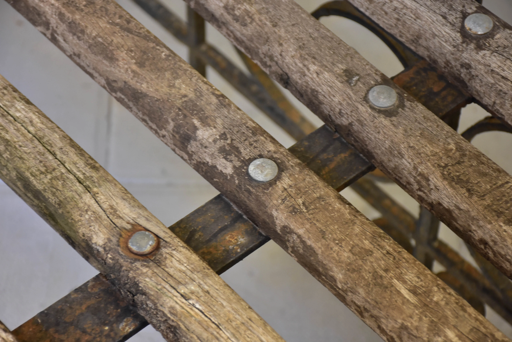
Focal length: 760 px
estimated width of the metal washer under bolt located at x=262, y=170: 2.0 cm
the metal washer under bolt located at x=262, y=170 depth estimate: 51.3 cm
